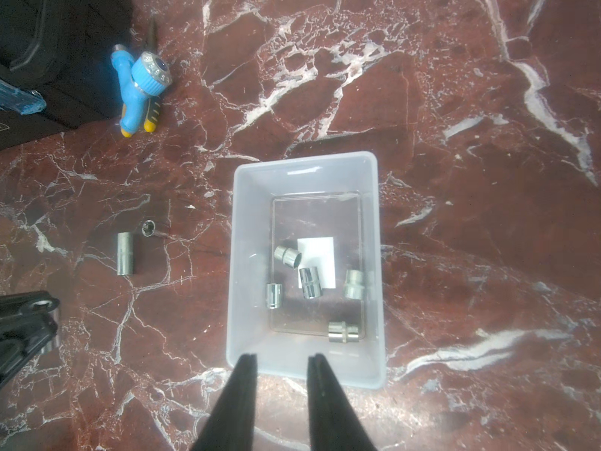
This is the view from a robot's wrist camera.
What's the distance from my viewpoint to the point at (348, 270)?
0.231 m from the camera.

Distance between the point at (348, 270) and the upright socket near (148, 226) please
I'd say 0.233 m.

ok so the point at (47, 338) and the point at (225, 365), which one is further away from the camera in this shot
Looks like the point at (225, 365).

